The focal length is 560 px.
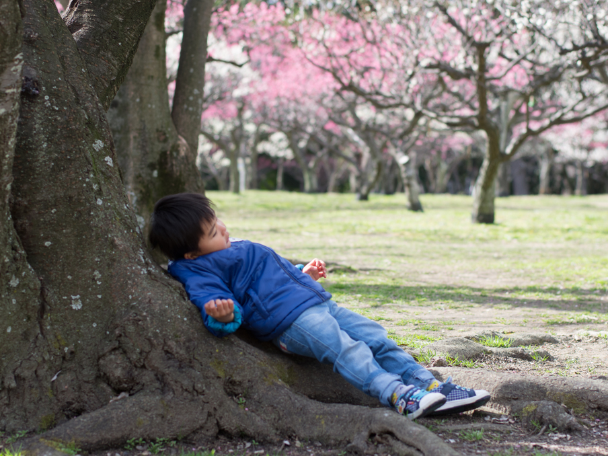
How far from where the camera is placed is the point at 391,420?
2.53 m

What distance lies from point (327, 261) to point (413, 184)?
1116 centimetres

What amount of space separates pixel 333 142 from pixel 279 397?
3476 cm

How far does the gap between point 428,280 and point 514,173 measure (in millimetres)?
43091

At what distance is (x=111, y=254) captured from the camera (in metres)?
2.81

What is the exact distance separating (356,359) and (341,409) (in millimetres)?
262

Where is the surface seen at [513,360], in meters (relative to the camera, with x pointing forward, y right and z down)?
(3.73, 1.40, 0.88)

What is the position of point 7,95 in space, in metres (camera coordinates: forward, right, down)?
(2.34, -1.22, -0.54)

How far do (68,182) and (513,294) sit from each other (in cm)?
545

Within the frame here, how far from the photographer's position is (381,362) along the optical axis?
302 centimetres

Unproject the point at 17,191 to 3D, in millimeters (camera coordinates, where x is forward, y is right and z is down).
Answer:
(2665, -1348, -172)

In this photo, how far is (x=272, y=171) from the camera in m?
48.0

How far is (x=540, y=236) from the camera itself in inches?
507

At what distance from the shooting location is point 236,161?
2852 cm

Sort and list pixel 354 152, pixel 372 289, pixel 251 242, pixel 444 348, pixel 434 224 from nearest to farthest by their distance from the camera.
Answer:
1. pixel 251 242
2. pixel 444 348
3. pixel 372 289
4. pixel 434 224
5. pixel 354 152

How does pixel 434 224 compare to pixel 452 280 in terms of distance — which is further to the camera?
pixel 434 224

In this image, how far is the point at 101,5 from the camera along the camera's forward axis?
325 centimetres

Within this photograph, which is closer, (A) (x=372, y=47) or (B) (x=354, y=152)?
(A) (x=372, y=47)

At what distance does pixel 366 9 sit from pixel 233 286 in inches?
464

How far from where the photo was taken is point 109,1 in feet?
10.7

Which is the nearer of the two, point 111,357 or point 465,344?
point 111,357

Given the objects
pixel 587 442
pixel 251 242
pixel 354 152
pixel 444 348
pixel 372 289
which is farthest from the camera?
pixel 354 152

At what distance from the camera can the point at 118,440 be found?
2520 mm
